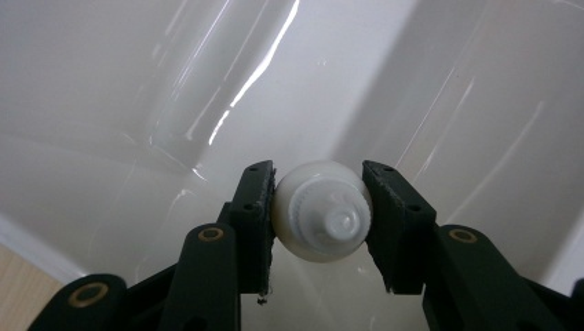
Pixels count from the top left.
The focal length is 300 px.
[request] I'm about to grab the round white plastic cap. How wide is it, in m? Number only.
[reply] 0.028
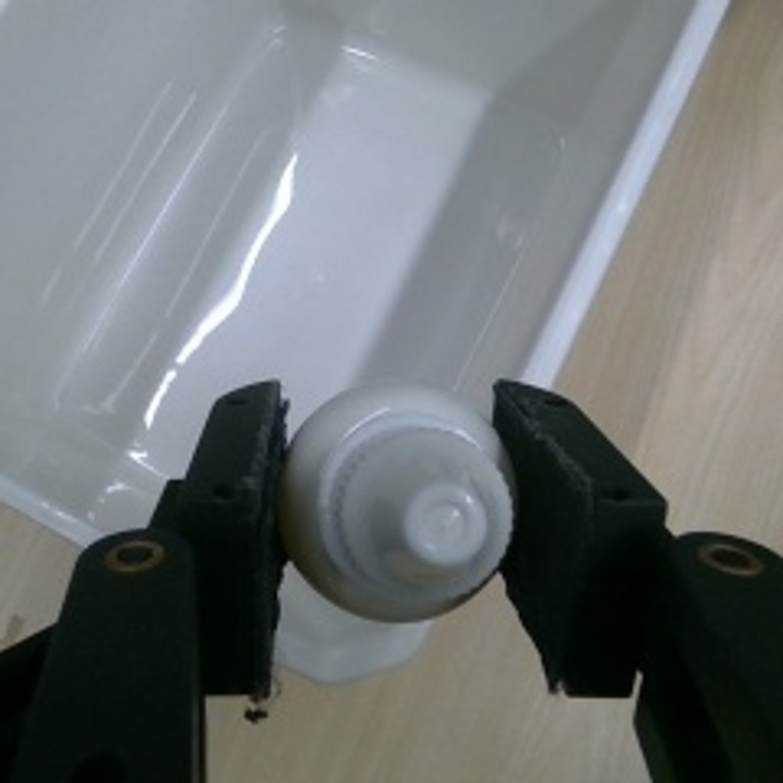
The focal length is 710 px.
[request] I'm about to grab the small round white bottle. How wide is it, in m? Number only.
[reply] 0.028
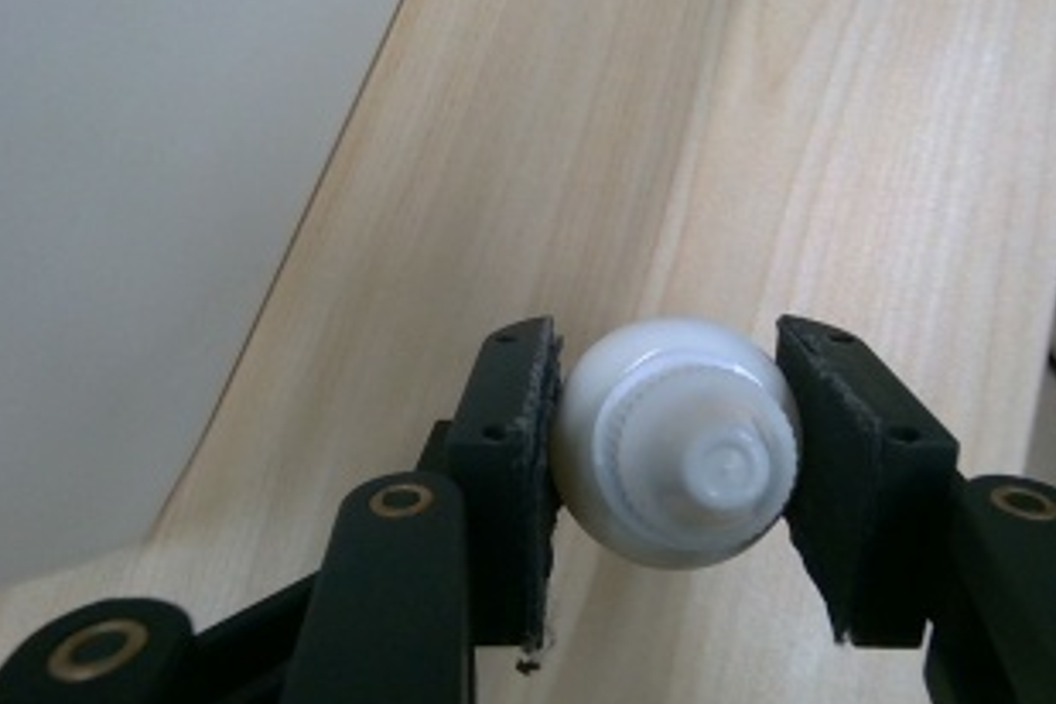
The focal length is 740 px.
[request] I'm about to grab the small white bottle. How wide is it, in m? Number only.
[reply] 0.029
